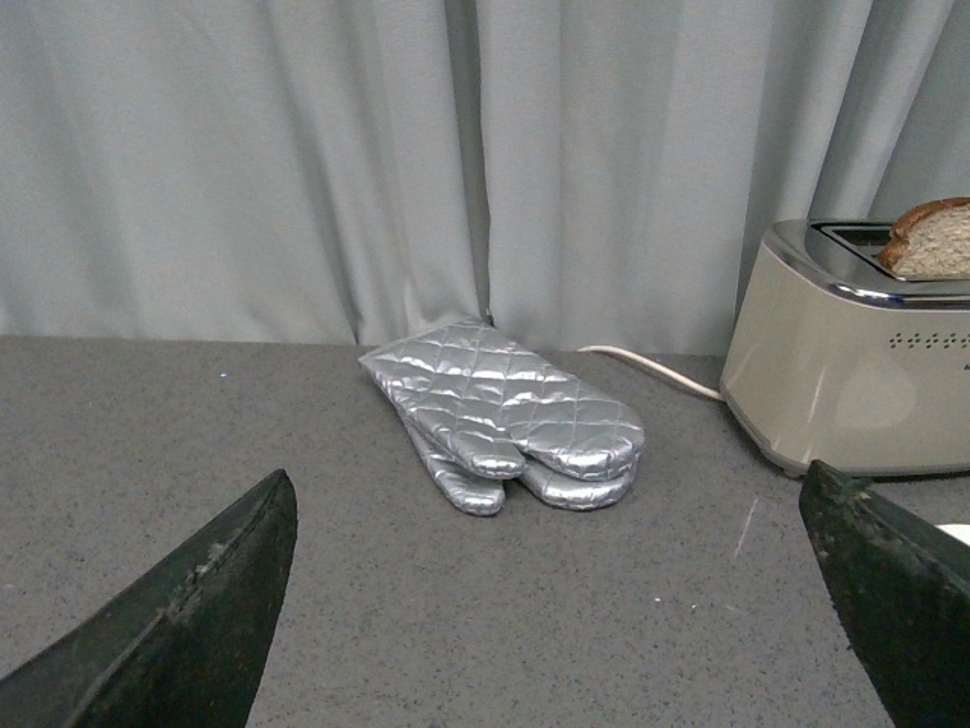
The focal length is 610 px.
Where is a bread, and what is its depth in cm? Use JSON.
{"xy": [928, 246], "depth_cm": 43.0}
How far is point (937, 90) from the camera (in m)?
0.551
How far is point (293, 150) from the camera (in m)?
0.574
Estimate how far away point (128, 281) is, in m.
0.649
